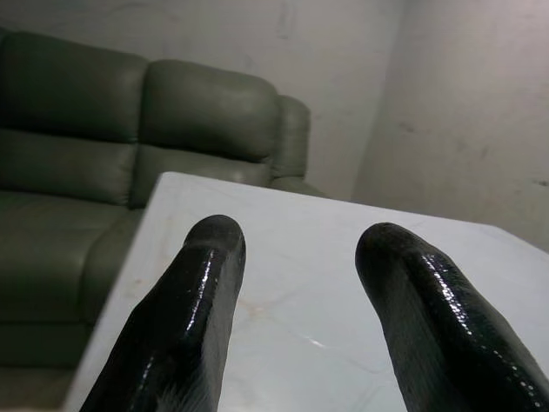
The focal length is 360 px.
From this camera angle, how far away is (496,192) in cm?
95.2

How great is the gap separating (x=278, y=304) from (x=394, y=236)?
26.7 centimetres

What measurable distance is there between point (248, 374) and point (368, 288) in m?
0.187

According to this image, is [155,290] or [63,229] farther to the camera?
[63,229]

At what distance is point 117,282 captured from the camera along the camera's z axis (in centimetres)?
31.9

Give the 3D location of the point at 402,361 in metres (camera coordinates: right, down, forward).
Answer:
(0.028, 0.034, 0.076)

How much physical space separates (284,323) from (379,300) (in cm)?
23.7

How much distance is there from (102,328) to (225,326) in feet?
0.750

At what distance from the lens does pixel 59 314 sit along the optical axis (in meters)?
0.832

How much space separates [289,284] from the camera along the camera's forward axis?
1.240 ft

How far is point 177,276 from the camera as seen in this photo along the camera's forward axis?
2.72 inches

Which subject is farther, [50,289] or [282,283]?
[50,289]

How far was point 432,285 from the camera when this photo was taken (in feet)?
0.223

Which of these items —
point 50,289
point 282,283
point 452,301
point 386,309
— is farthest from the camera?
point 50,289

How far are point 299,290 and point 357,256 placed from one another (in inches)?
10.97

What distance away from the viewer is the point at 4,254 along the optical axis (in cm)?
80.3

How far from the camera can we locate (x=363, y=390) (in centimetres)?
26.2

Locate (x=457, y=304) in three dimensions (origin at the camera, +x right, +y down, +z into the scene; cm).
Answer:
(3.3, 1.8, 6.3)

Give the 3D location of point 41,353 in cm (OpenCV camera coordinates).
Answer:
(-57.8, 36.6, 88.1)

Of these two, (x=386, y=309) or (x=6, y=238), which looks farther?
(x=6, y=238)

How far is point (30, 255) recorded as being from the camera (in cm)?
81.4

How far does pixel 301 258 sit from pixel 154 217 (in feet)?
0.653

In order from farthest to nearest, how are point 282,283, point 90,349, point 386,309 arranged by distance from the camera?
1. point 282,283
2. point 90,349
3. point 386,309
